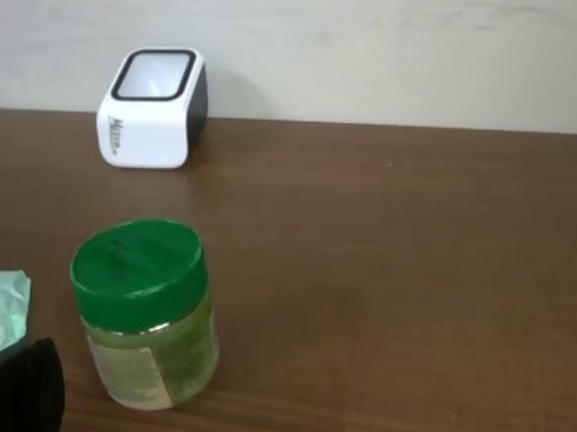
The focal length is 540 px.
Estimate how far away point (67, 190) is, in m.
0.509
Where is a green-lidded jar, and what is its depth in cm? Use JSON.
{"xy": [138, 266], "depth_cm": 26.4}
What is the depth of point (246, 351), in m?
0.329
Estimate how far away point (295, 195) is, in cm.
49.4
